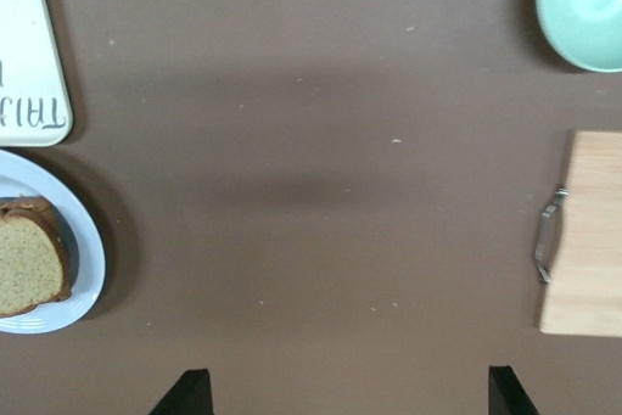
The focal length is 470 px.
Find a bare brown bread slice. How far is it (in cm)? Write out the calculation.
Pixel: (29, 257)
Edge pixels: (30, 197), (30, 309)
Span in the image = 309 - 197 = 112 px
True span: about 11.7 cm
Distance = focal length * true span / span in the image = 470 * 11.7 / 112 = 49.1 cm
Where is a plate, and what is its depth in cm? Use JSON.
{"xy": [16, 177], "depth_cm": 47.4}
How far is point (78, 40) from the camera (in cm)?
45.3
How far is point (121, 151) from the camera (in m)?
0.492
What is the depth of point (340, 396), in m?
0.599
